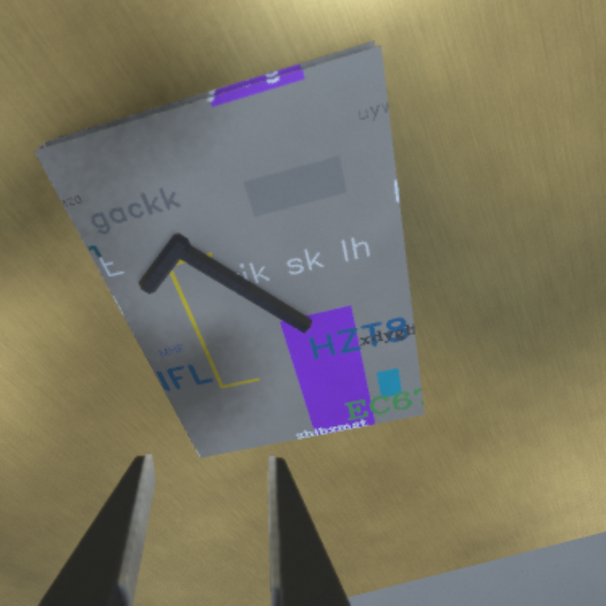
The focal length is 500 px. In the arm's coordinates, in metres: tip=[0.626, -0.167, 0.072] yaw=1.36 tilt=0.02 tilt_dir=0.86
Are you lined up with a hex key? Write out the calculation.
Hex key: pixel (222, 275)
Going straight down, the gripper lands at: (221, 281)
Offset right in the picture ≈ 0.000 m
Offset up in the picture ≈ 0.007 m
Picture right, in the arm's axes = (cos(yaw), sin(yaw)) = (cos(1.36), sin(1.36)) = (0.209, 0.978)
Picture up, in the arm's axes = (-sin(yaw), cos(yaw)) = (-0.978, 0.209)
Move = offset right × picture right + offset up × picture up = 0.000 × (0.209, 0.978) + 0.007 × (-0.978, 0.209) = (-0.007, 0.001) m
Target = tip + move = (0.626, -0.167) + (-0.007, 0.001) = (0.619, -0.166) m
Distance to move = √((-0.007)² + 0.001²) = 0.007 m
Lined up (within 0.02 m)? 0.007 < 0.02, so yes
